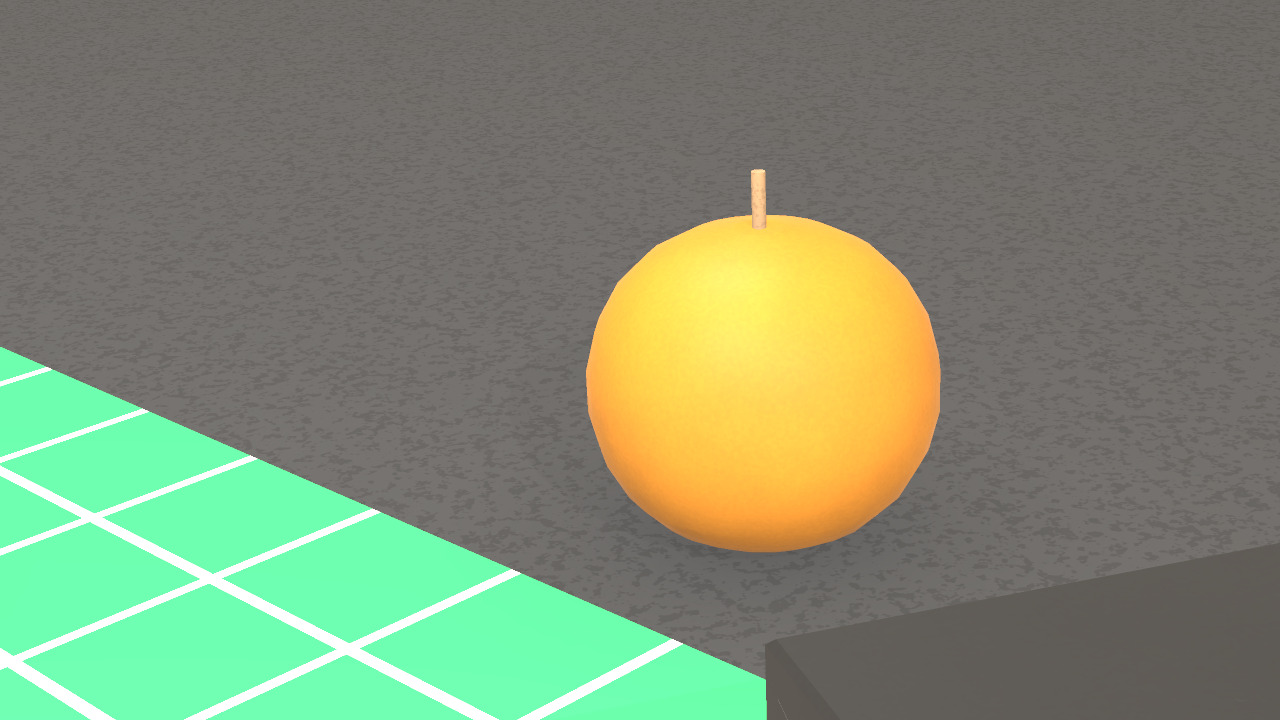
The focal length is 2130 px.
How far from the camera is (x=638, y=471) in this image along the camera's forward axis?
1.204 ft

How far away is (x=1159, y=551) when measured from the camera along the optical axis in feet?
1.241

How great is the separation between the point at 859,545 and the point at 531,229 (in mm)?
213

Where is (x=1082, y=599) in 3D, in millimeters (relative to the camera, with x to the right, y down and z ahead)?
(41, 22, 199)

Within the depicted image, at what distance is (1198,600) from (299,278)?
37.6cm

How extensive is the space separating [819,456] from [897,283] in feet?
0.119

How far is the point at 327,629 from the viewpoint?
1.191 feet

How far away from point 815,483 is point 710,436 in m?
0.020

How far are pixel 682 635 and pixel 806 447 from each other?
1.49 inches

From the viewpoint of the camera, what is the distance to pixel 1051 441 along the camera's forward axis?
426 mm

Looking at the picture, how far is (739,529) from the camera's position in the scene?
364 mm

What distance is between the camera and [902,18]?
80.8cm

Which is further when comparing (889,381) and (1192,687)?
(889,381)

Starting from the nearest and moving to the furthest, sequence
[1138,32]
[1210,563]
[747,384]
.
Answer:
[1210,563], [747,384], [1138,32]

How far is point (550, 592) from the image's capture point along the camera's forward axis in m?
0.373

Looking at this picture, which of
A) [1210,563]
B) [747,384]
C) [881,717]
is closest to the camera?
[881,717]

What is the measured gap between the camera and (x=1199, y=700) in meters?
0.181

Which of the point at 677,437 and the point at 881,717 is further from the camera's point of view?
the point at 677,437

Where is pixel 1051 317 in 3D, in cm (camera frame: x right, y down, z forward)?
(9.5, -1.0, 49.4)

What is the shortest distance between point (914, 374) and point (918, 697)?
0.184 m

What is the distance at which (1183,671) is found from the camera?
0.608ft

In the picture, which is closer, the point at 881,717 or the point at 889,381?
the point at 881,717

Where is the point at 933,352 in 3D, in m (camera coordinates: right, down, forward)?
(0.051, -0.001, 0.372)
